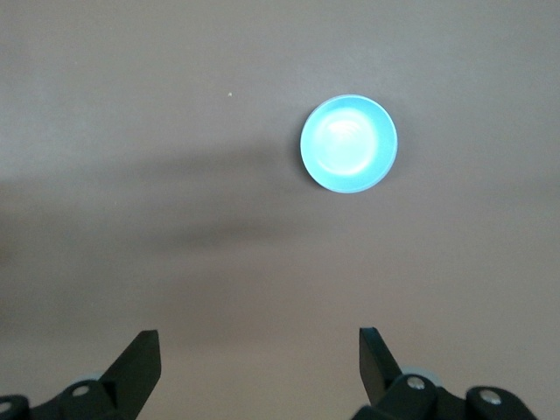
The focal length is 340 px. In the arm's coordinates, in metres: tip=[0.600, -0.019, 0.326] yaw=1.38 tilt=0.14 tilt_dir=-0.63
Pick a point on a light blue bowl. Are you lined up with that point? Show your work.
Light blue bowl: pixel (348, 135)
Going straight down, the gripper lands at: (285, 198)
Gap right in the image ≈ 0.085 m
Gap up in the image ≈ 0.087 m
Image right, in the arm's axes = (cos(yaw), sin(yaw)) = (cos(1.38), sin(1.38)) = (0.190, 0.982)
Image up, in the arm's axes = (-sin(yaw), cos(yaw)) = (-0.982, 0.190)
Move = gap right * image right + gap up * image up = 0.085 * (0.190, 0.982) + 0.087 * (-0.982, 0.190) = (-0.069, 0.100) m
Goal = tip + move = (0.600, -0.019) + (-0.069, 0.100) = (0.531, 0.081) m
Length of the move = sqrt((-0.069)^2 + 0.100^2) = 0.121 m
Lined up (within 0.02 m)? 0.121 >= 0.02, so no
